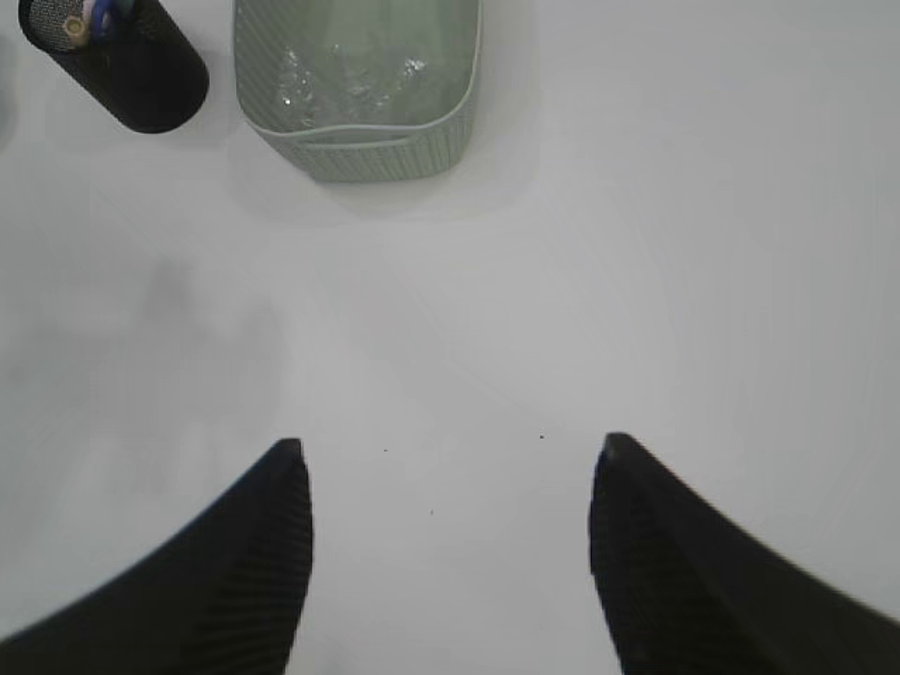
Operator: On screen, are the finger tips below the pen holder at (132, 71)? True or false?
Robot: True.
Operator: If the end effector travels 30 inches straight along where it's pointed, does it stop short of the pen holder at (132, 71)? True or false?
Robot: false
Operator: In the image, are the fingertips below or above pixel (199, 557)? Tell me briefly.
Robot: The fingertips appear above pixel (199, 557) in the image.
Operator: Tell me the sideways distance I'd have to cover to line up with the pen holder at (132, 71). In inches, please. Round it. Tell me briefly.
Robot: Probably 8 inches to the left.
